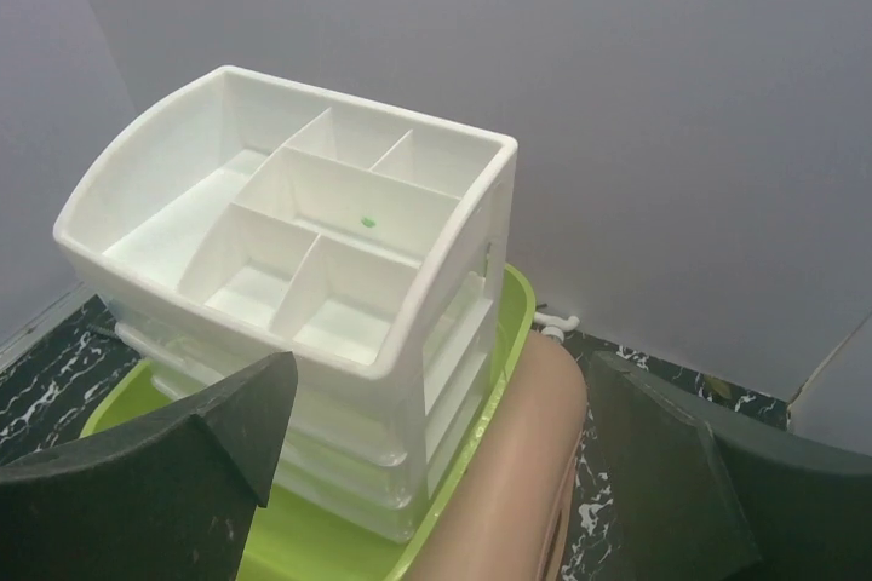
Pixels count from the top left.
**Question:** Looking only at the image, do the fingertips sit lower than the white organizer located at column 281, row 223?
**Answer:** Yes.

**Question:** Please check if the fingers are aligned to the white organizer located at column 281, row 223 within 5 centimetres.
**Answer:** no

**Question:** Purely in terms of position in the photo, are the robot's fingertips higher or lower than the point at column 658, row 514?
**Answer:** Higher.

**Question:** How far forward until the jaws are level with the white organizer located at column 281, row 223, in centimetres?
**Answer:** Approx. 14.9 centimetres.

